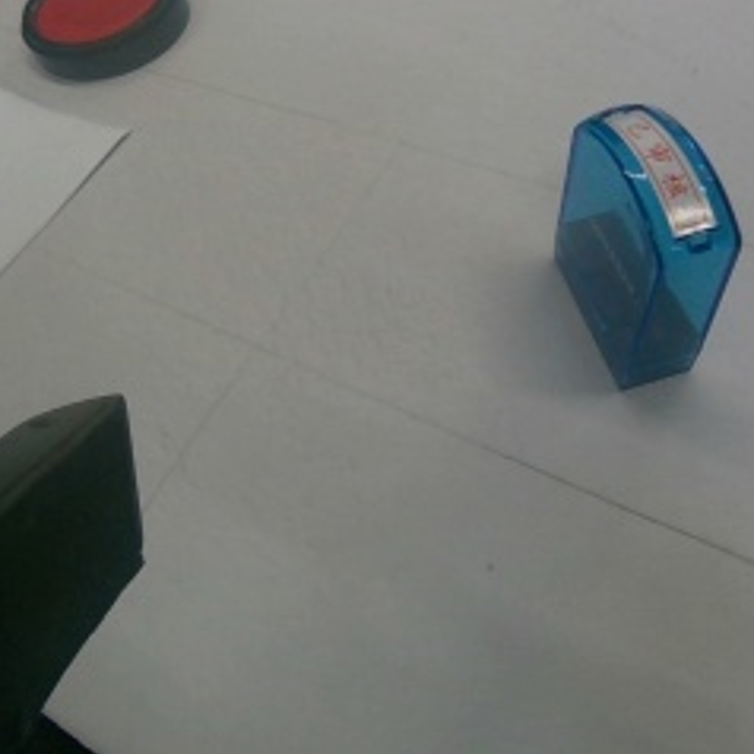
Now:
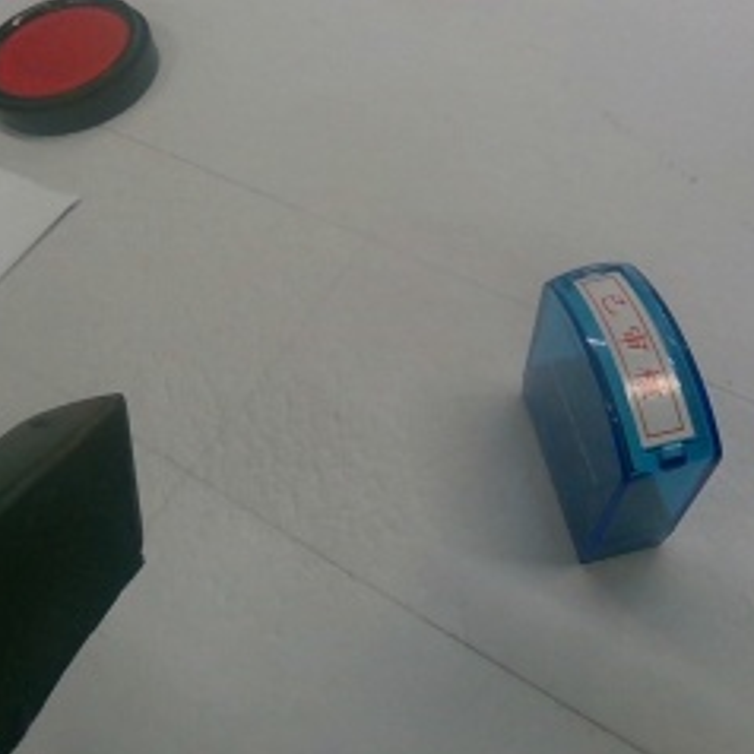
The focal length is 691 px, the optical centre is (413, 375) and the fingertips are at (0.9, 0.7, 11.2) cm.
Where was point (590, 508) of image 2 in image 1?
[624, 337]
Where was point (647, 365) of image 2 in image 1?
[672, 172]
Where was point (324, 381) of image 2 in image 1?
[373, 263]
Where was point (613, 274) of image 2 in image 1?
[635, 111]
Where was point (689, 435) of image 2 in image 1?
[712, 226]
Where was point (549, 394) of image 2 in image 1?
[582, 243]
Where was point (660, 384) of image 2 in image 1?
[685, 187]
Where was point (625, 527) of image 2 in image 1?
[657, 349]
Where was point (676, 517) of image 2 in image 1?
[703, 331]
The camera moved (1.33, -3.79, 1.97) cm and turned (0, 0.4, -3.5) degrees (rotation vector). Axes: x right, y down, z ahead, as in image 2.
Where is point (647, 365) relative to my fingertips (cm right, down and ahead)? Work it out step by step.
Match in image 1: (672, 172)
Lens distortion: small
With the camera's turn undone = (672, 172) rotated by (0, -0.4, 3.5) degrees = (678, 189)
Shift in y = 189 − 365 = -176 px
Pixels from centre = 189 − 375 = -186 px
Depth = (focal length × move down − pixels from centre × move ahead) / shift = (691 × (-3.79) − (-186) × 1.97) / (-176) = (-2618.89 − (-366.42)) / (-176) = -2252.47 / (-176) = 12.8 cm
Right of the camera = (x − centre x) × depth / focal length = (647 − 413) × 12.8 / 691 = 4.3 cm
Down from the camera = (y − centre y) × depth / focal length = (365 − 375) × 12.8 / 691 = -0.2 cm
From the fingertips = (right, down, depth) − fingertips = (4.3, -0.2, 12.8) − (0.9, 0.7, 11.2) = (3.4, -0.9, 1.6) cm
Between the fingers? no
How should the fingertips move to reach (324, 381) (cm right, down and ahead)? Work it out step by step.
Match in image 1: (373, 263)
Lens distortion: small
With the camera's turn undone = (373, 263) rotated by (0, -0.4, 3.5) degrees = (375, 261)
Shift in y = 261 − 381 = -120 px
Pixels from centre = 261 − 375 = -114 px
Depth = (focal length × move down − pixels from centre × move ahead) / shift = (691 × (-3.79) − (-114) × 1.97) / (-120) = (-2618.89 − (-224.58)) / (-120) = -2394.31 / (-120) = 20.0 cm
Right of the camera = (x − centre x) × depth / focal length = (324 − 413) × 20.0 / 691 = -2.6 cm
Down from the camera = (y − centre y) × depth / focal length = (381 − 375) × 20.0 / 691 = 0.2 cm
From the fingertips = (right, down, depth) − fingertips = (-2.6, 0.2, 20.0) − (0.9, 0.7, 11.2) = (-3.5, -0.5, 8.8) cm
Between the fingers? no
